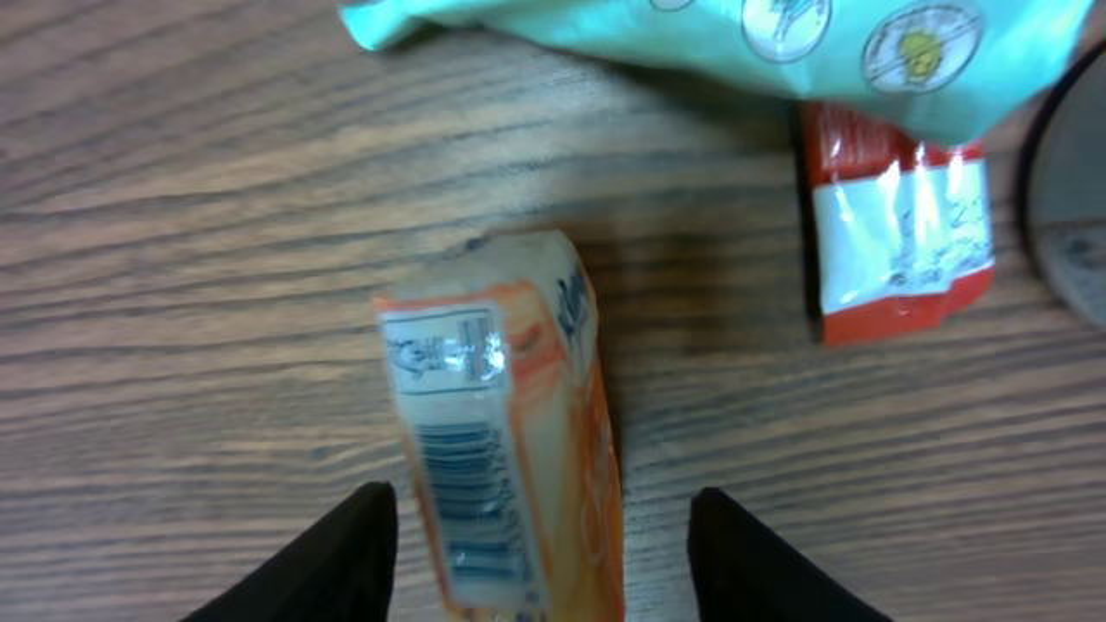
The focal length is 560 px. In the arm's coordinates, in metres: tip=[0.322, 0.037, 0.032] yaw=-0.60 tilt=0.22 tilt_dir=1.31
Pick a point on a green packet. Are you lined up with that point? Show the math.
Green packet: pixel (935, 63)
Spot straight below the gripper: (546, 514)
Offset right in the picture ≈ 0.051 m
Offset up in the picture ≈ 0.070 m
Picture right, in the arm's axes = (cos(yaw), sin(yaw)) = (cos(-0.60), sin(-0.60)) = (0.825, -0.565)
Picture up, in the arm's axes = (-sin(yaw), cos(yaw)) = (0.565, 0.825)
Move = offset right × picture right + offset up × picture up = 0.051 × (0.825, -0.565) + 0.070 × (0.565, 0.825) = (0.082, 0.029) m
Target = tip + move = (0.322, 0.037) + (0.082, 0.029) = (0.404, 0.066) m
Distance to move = √(0.082² + 0.029²) = 0.087 m
Lined up (within 0.02 m)? 0.087 ≥ 0.02, so no
